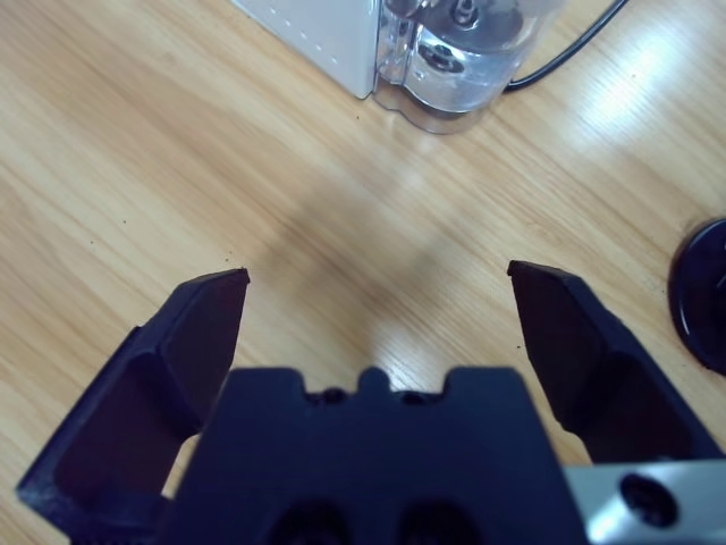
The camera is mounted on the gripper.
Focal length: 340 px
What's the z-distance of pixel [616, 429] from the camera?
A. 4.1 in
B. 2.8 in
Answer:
B
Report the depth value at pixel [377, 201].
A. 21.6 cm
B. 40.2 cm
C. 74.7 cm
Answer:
A
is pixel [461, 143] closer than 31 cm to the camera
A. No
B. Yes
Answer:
B
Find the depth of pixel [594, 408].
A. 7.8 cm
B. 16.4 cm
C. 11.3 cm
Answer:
A
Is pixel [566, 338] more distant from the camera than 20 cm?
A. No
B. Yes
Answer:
A
